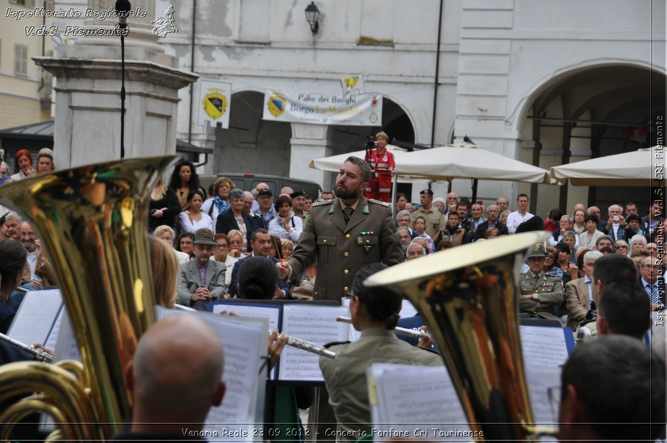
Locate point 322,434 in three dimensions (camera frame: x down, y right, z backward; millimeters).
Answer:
(1359, -71, -4941)

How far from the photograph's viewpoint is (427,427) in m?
2.22

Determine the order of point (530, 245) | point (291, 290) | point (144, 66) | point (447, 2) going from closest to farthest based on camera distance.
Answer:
point (530, 245), point (291, 290), point (144, 66), point (447, 2)

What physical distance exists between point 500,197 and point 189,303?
10.6m

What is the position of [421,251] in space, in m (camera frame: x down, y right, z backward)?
(0.29, 0.87, -7.64)

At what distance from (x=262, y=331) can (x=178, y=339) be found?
0.65 meters

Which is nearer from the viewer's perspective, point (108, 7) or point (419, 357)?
point (419, 357)

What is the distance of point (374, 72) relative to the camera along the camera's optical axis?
22047 mm

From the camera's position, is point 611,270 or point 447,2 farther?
point 447,2

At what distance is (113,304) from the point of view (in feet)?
7.47

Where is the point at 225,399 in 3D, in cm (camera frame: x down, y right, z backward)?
(56, -34, -242)

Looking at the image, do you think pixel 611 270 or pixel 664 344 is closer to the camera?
pixel 664 344

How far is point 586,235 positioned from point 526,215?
157 cm

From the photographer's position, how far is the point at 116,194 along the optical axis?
237 cm

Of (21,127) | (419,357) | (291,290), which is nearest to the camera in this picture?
(419,357)

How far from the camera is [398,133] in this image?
1010 inches

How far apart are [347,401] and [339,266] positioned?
2.54 metres

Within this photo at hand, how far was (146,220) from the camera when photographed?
2447mm

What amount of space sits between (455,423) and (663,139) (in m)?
12.5

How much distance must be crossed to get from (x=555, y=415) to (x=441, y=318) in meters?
0.38

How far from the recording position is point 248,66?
23.1m

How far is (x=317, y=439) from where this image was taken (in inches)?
196

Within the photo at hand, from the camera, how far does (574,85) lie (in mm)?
20531
